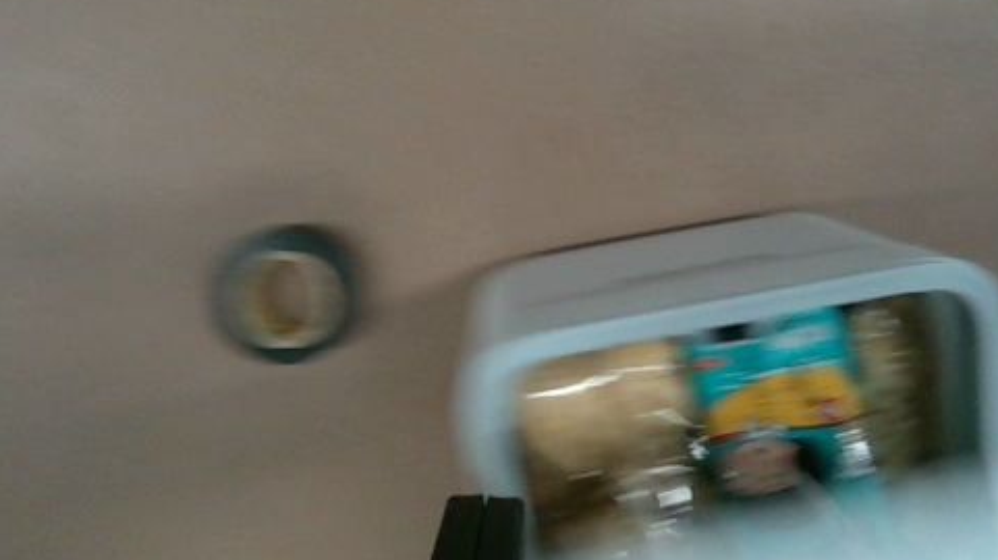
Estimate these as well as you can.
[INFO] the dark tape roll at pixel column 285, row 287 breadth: 5.4 cm.
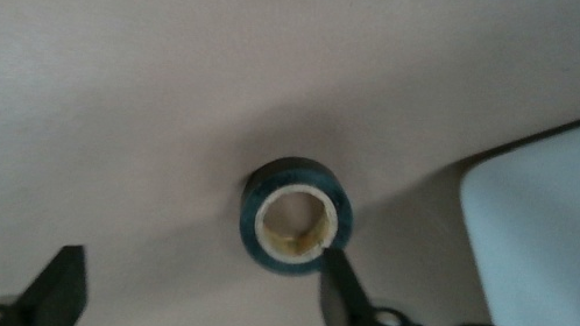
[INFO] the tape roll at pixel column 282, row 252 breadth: 5.0 cm.
